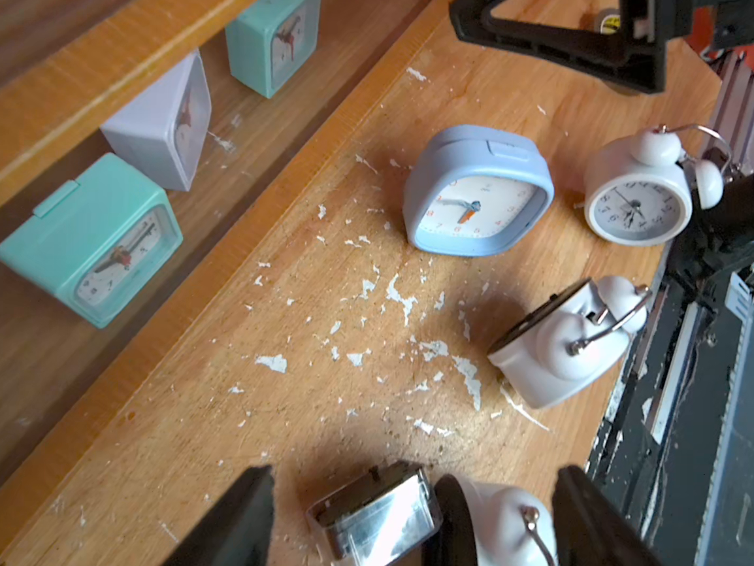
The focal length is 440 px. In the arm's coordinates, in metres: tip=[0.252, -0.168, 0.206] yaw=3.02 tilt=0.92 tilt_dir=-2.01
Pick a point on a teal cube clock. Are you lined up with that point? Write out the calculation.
Teal cube clock: pixel (93, 242)
Where the gripper would land if lowered straight down: (286, 448)
Offset right in the image ≈ -0.097 m
Offset up in the image ≈ 0.079 m
Image right, in the arm's axes = (cos(yaw), sin(yaw)) = (cos(3.02), sin(3.02)) = (-0.993, 0.121)
Image up, in the arm's axes = (-sin(yaw), cos(yaw)) = (-0.121, -0.993)
Move = offset right × image right + offset up × image up = -0.097 × (-0.993, 0.121) + 0.079 × (-0.121, -0.993) = (0.087, -0.090) m
Target = tip + move = (0.252, -0.168) + (0.087, -0.090) = (0.339, -0.258) m
Length of the move = √(0.087² + (-0.090)²) = 0.125 m
Lined up (within 0.02 m)? 0.125 ≥ 0.02, so no
